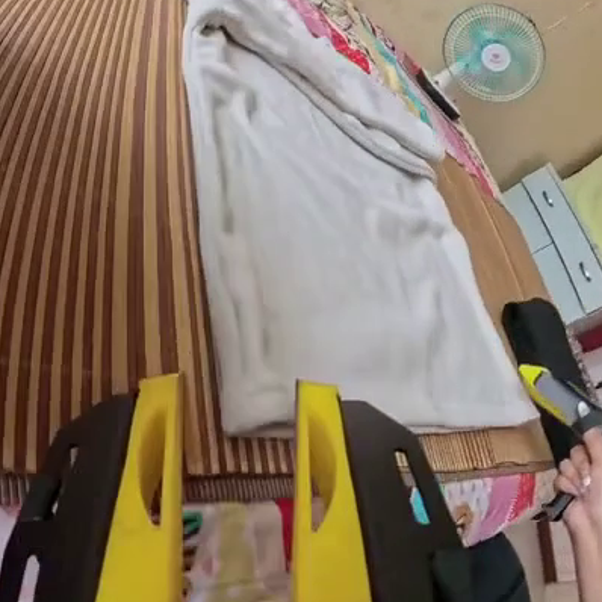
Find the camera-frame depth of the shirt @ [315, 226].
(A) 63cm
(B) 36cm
B
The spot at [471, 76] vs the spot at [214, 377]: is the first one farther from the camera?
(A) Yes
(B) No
A
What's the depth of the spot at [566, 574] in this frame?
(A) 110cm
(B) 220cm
B
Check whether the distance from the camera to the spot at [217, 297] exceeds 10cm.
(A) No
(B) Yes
B
